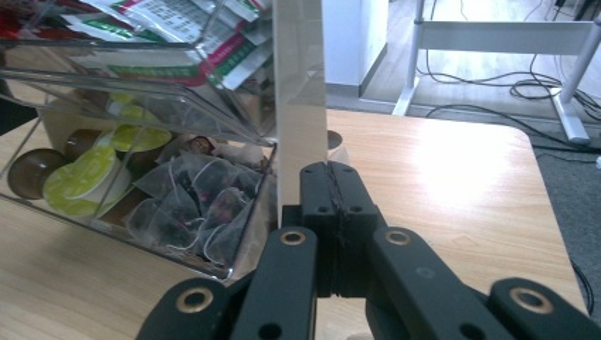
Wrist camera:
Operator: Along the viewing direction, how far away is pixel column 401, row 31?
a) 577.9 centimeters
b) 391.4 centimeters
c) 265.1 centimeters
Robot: c
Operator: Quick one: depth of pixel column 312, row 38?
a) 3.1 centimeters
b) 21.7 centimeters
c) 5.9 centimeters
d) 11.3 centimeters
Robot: b
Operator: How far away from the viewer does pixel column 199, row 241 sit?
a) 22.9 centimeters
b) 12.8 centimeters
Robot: a
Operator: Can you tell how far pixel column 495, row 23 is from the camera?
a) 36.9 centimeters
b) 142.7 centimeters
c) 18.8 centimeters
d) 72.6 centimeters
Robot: b
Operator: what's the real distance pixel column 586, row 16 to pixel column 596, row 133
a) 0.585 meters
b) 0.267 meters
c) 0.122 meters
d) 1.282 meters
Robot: d
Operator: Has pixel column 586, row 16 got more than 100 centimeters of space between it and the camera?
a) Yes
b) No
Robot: a
